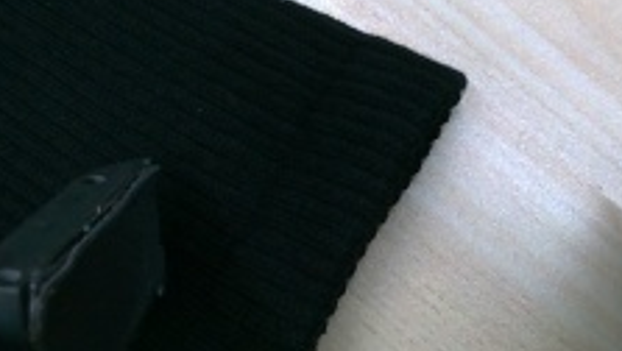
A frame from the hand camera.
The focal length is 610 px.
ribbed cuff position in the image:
(x=40, y=32)
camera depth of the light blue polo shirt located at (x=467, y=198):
no light blue polo shirt in view
